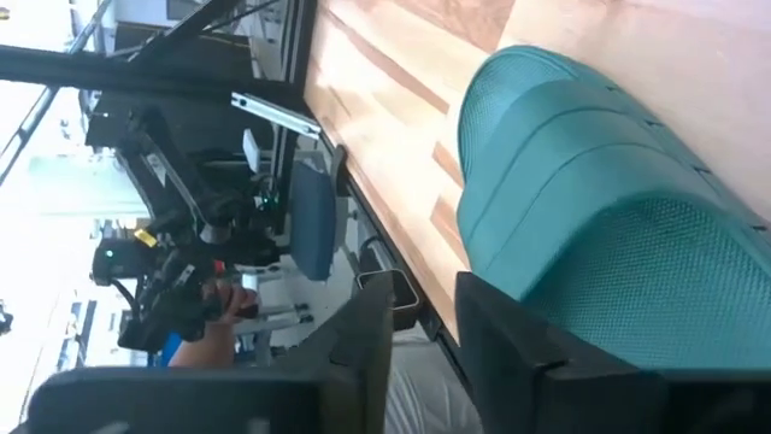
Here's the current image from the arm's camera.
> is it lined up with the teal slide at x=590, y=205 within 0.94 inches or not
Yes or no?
no
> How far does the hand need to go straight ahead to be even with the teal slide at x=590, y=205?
Still 2.3 centimeters.
